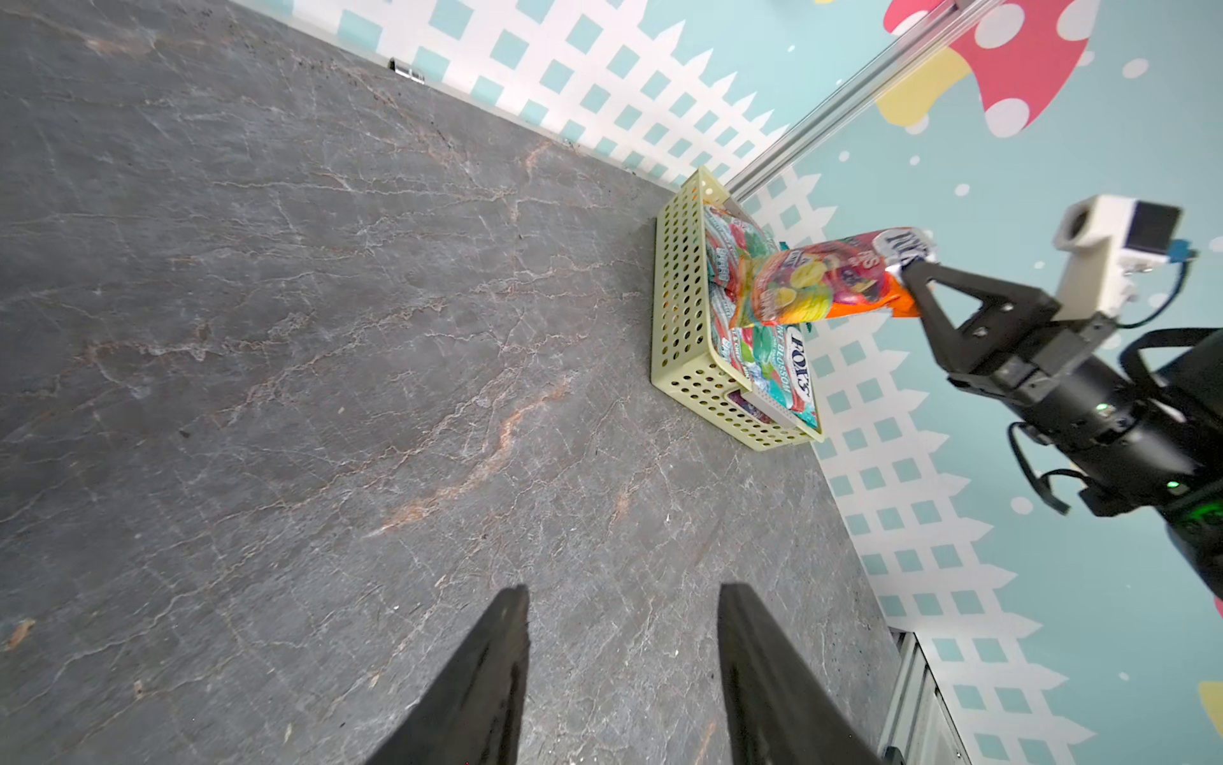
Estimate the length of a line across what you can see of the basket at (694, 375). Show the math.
Real span ~ 30.4 cm
Opposite edges: (660, 212), (753, 449)
Span in pixels = sqrt((753 - 660)**2 + (449 - 212)**2) = 255 px
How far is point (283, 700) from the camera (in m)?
0.180
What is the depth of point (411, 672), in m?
0.213
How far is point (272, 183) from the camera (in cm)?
25.4
